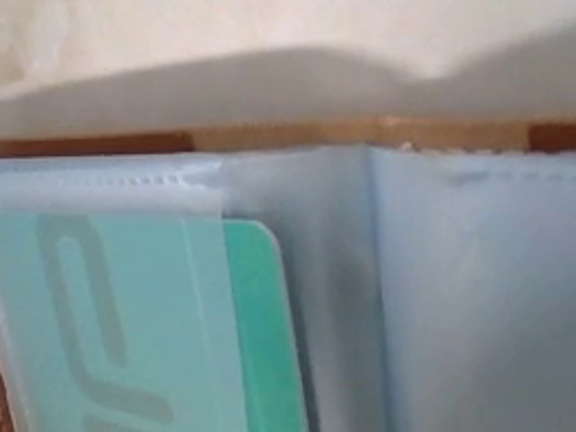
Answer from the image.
(1) From this vantage point, how far off is point (120,190)?
Solution: 95 mm.
(2) What's the camera depth reading for point (122,128)?
Solution: 113 mm.
(3) depth of point (385,395)
Solution: 85 mm.
(4) Which has the larger distance to the camera, point (321,263) or point (47,73)?
Solution: Point (47,73).
(5) How far does the camera sit from point (27,135)?
Solution: 130 mm.
(6) Is point (49,65) less than 60 mm away from where the picture was taken? True or false?
Solution: False.
